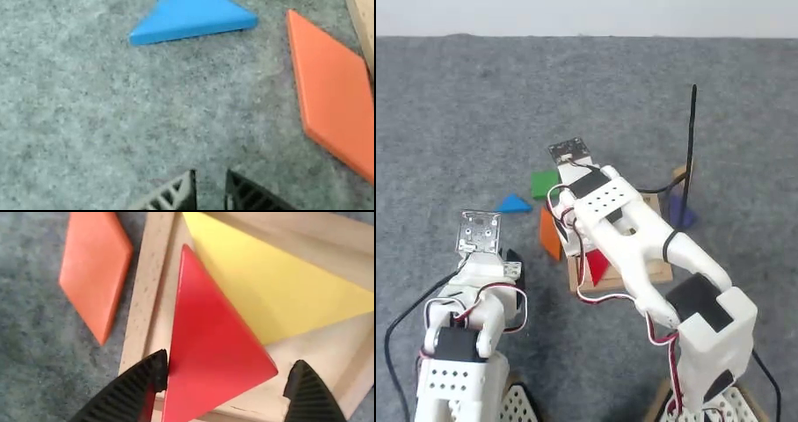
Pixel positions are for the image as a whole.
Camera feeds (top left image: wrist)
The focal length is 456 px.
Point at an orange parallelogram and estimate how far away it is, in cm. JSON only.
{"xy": [335, 97], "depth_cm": 15.4}
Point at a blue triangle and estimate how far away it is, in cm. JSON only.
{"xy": [190, 12], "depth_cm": 16.4}
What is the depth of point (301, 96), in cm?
15.5
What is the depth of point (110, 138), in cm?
15.6
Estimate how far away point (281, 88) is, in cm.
16.1
